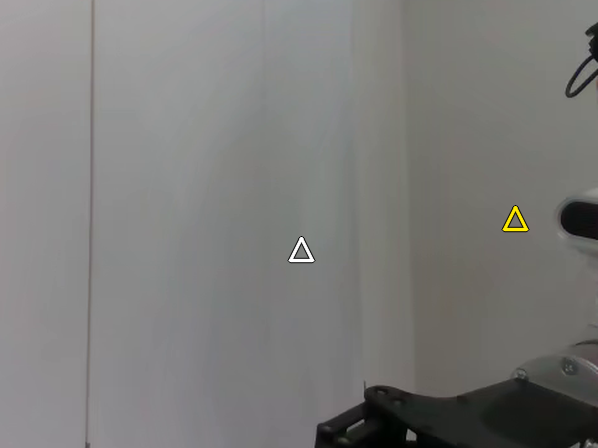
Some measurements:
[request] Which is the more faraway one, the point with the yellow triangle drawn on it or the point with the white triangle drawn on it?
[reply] The point with the yellow triangle drawn on it
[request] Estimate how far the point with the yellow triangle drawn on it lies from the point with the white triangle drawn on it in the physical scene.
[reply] 0.7 m
